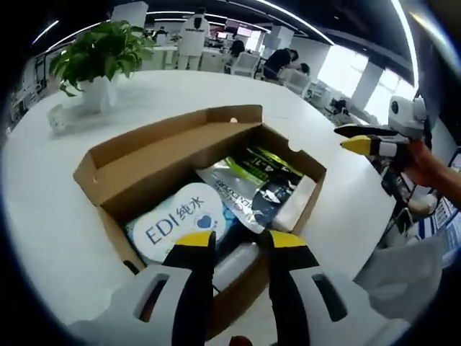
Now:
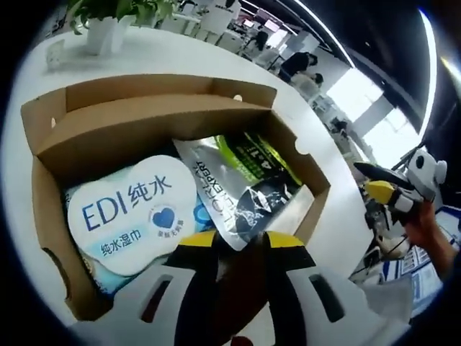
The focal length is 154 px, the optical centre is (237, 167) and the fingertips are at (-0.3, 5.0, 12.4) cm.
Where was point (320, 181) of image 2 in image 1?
[317, 168]
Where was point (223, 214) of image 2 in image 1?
[243, 212]
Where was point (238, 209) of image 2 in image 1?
[253, 206]
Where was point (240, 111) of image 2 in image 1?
[237, 135]
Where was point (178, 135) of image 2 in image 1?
[198, 165]
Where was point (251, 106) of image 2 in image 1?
[245, 126]
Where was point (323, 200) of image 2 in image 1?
[321, 183]
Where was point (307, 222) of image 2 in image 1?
[310, 204]
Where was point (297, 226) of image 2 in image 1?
[301, 210]
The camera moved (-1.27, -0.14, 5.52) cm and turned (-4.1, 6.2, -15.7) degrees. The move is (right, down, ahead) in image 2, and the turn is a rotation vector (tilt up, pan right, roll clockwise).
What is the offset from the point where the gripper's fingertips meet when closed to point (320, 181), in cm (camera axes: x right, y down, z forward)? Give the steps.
Same point in image 1: (317, 168)
Lens distortion: large, but it has little effect on this depth
Without the rotation = (317, 168) rotated by (4.1, -6.2, 15.7) degrees = (295, 176)
Parallax in x = 295 - 320 = -25 px
Pixels from centre = 295 - 237 = 58 px
Depth = (focal length * move right - pixels from centre * move ahead) / parallax = (154 * (-1.27) - 58 * 5.52) / (-25) = (-195.58 - 320.16) / (-25) = -515.74 / (-25) = 20.6 cm
Right of the camera: about 12.6 cm
Down from the camera: about 2.1 cm
From the fingertips = (right, down, depth) - fingertips = (12.6, 2.1, 20.6) - (-0.3, 5.0, 12.4) = (12.9, -2.9, 8.2) cm
Between the fingers? no
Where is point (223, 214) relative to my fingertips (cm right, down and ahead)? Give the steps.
Same point in image 1: (243, 212)
Lens distortion: small
Without the rotation = (243, 212) rotated by (4.1, -6.2, 15.7) degrees = (216, 198)
Parallax in y = 198 - 214 = -16 px
Pixels from centre = 198 - 167 = 31 px
Depth = (focal length * move down - pixels from centre * move ahead) / parallax = (154 * (-0.14) - 31 * 5.52) / (-16) = (-21.56 - 171.12) / (-16) = -192.68 / (-16) = 12.0 cm
Right of the camera: about -1.1 cm
Down from the camera: about 3.9 cm
From the fingertips = (right, down, depth) - fingertips = (-1.1, 3.9, 12.0) - (-0.3, 5.0, 12.4) = (-0.8, -1.1, -0.4) cm
Between the fingers? maybe
